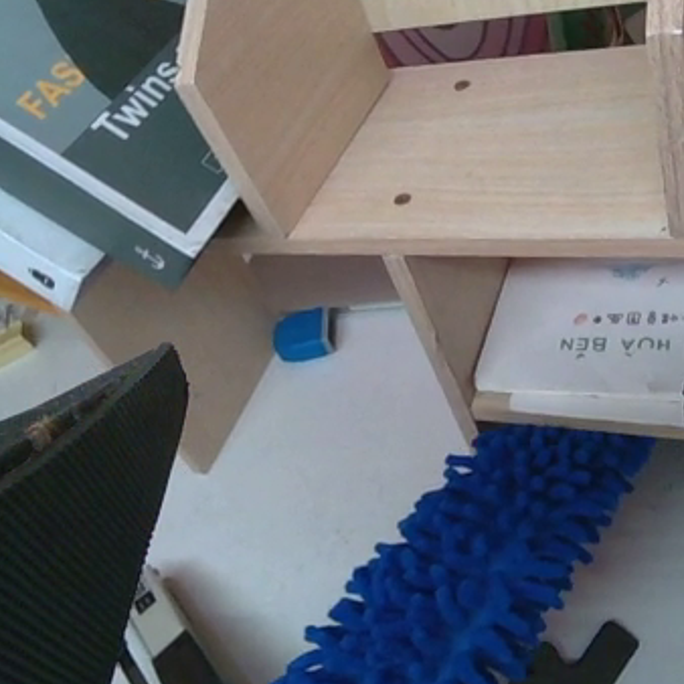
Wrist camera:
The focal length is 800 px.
- duster position in the image: (446, 612)
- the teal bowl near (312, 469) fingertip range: teal bowl not visible
